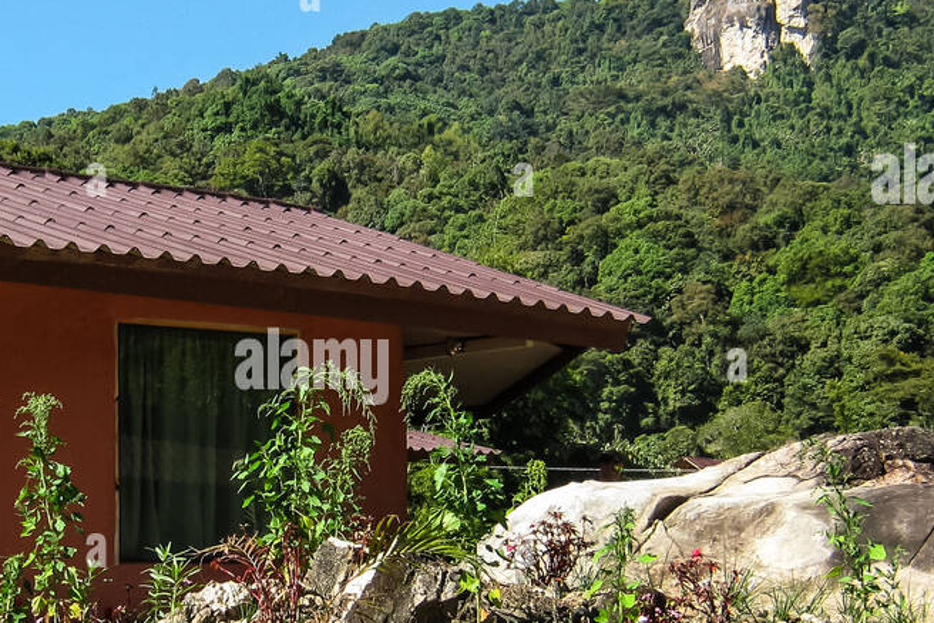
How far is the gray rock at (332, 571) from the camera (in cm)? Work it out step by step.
Opposite edges: (347, 540), (312, 594)
Physical size ≈ 34.6 cm
Apparent size = √((347 − 312)² + (594 − 540)²) = 64 px
Focal length ≈ 1420 px
Depth = focal length × physical size ÷ apparent size = 1420 × 34.6 ÷ 64 = 767.7 cm
